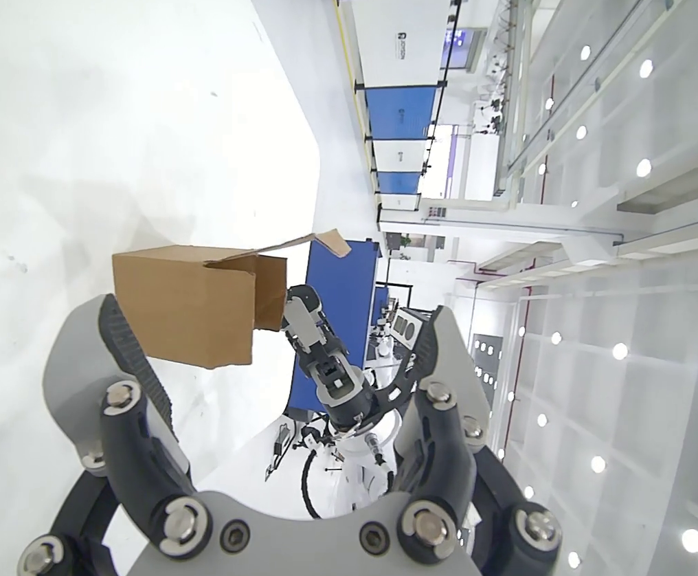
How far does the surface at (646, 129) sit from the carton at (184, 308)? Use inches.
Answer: 280.6 inches.
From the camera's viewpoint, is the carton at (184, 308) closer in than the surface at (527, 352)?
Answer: Yep.
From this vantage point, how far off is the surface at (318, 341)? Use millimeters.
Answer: 313 millimeters.
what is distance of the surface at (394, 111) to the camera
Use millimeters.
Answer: 4708 millimeters.
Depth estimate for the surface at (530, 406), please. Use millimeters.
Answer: 7743 millimeters.
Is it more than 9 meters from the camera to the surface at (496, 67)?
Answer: Nope.
